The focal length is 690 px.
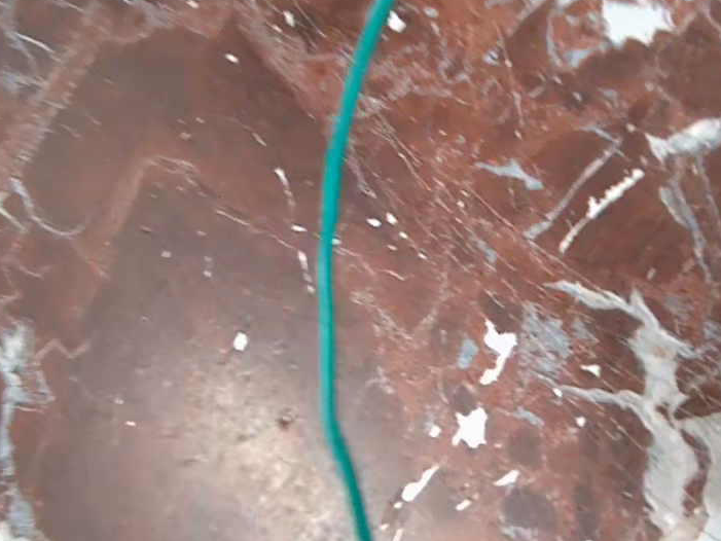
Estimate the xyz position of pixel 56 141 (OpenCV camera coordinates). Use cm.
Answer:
(-12.0, -4.9, 28.7)

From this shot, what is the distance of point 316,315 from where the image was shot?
9.06 inches

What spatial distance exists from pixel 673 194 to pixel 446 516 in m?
0.108

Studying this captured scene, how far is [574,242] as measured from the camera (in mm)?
200

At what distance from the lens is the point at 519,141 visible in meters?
0.210

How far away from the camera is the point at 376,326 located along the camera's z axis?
0.221m

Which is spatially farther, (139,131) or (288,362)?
(139,131)

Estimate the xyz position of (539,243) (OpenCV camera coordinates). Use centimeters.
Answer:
(5.4, -0.8, 20.4)

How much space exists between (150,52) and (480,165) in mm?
142

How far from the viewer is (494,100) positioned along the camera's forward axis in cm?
21.5

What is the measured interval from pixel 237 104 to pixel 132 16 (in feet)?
0.217

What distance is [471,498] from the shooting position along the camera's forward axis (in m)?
0.202

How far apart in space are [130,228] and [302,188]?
7.1 centimetres

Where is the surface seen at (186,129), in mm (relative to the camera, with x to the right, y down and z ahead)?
(-63, -50, 262)

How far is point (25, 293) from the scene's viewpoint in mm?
282

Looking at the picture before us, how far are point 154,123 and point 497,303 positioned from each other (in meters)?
0.147

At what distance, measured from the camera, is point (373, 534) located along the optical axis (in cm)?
21.3

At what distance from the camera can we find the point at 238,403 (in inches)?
9.34
